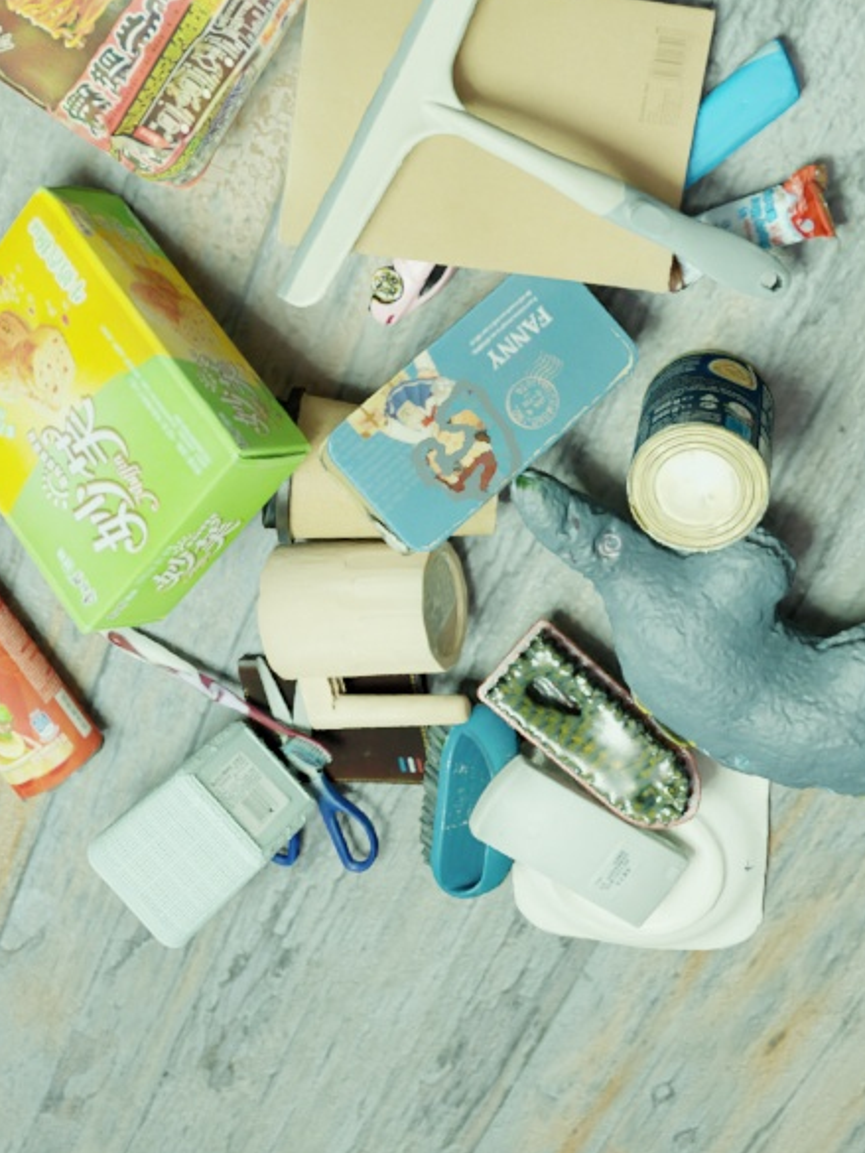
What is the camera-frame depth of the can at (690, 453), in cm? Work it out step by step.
Opposite edges: (695, 351), (695, 554)
Actual size across the line of sight ≈ 11.1 cm
Size in the image = 554 - 351 = 203 px
Focal length ≈ 1810 px
Distance from the camera = focal length · actual size / size in the image = 1810 · 11.1 / 203 = 99.0 cm
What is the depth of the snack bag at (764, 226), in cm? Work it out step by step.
Opposite edges: (670, 280), (835, 224)
Actual size across the line of sight ≈ 9.4 cm
Size in the image = √((835 - 670)² + (280 - 224)²) = 174 px
Distance from the camera = focal length · actual size / size in the image = 1810 · 9.4 / 174 = 97.8 cm
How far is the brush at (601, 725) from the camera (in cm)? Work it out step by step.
Opposite edges: (508, 651), (692, 815)
Actual size across the line of sight ≈ 14.7 cm
Size in the image = √((692 - 508)² + (815 - 651)²) = 246 px
Distance from the camera = focal length · actual size / size in the image = 1810 · 14.7 / 246 = 108.2 cm
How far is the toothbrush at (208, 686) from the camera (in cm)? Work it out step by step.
Opposite edges: (119, 628), (326, 766)
Actual size across the line of sight ≈ 15.9 cm
Size in the image = √((326 - 119)² + (766 - 628)²) = 249 px
Distance from the camera = focal length · actual size / size in the image = 1810 · 15.9 / 249 = 115.6 cm
